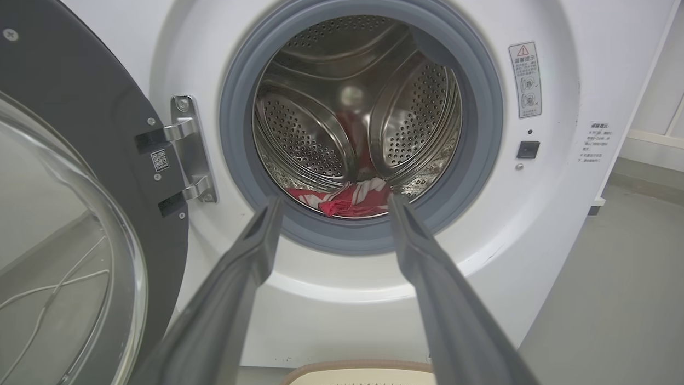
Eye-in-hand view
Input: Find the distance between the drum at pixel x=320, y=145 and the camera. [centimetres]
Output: 74.3 centimetres, roughly.
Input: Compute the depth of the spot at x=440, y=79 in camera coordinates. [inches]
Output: 26.2 inches from the camera.
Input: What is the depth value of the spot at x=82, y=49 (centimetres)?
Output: The spot at x=82, y=49 sits about 19.9 centimetres away.
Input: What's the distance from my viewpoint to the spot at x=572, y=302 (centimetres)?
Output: Somewhere near 70.3 centimetres.
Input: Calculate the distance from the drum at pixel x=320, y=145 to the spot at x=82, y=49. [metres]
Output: My estimate is 0.563 metres.
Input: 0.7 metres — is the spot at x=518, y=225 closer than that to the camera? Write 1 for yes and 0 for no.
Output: 1
